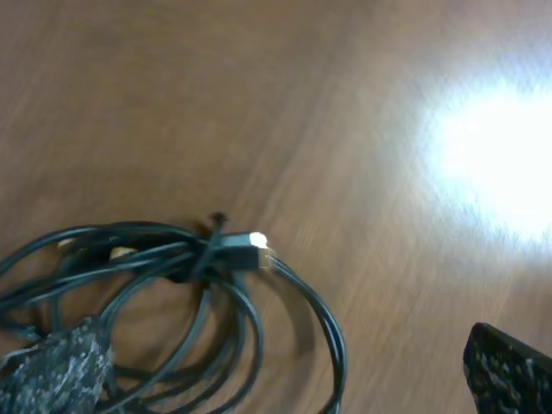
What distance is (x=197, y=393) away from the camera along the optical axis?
248 millimetres

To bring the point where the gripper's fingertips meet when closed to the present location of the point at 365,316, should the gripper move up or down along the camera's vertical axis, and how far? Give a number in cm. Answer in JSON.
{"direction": "down", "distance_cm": 4.3}

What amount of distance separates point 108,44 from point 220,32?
7.4 cm

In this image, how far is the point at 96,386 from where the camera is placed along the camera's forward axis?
0.297 feet

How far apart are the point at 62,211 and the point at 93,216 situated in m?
0.019

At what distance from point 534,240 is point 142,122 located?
29.7 cm

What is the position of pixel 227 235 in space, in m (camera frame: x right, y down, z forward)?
(-0.031, 0.018, 0.244)

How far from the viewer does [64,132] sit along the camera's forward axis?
0.247m

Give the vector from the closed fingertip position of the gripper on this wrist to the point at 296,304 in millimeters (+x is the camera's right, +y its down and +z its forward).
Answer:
(10, 32, 160)

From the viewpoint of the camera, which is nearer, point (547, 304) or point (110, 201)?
point (110, 201)

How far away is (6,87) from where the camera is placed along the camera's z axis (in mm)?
245

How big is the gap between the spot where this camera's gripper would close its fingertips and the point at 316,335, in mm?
171

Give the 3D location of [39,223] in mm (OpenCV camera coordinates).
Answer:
(-150, 11, 244)

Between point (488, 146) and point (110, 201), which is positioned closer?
point (110, 201)

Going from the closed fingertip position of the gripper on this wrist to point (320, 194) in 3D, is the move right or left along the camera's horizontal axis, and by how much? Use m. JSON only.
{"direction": "right", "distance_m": 0.027}

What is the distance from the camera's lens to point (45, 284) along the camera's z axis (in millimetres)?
238

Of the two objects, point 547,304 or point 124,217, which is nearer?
point 124,217

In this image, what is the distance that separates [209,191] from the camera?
0.830ft

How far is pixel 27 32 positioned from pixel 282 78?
167 millimetres

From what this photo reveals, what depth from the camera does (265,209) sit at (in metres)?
0.255

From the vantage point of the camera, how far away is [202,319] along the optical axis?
0.250 m

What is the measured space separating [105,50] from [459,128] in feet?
0.831

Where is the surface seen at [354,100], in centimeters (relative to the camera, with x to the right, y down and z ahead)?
(5.6, -7.6, 26.3)

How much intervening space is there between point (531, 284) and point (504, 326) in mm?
38

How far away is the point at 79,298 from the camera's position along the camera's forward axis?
0.244m
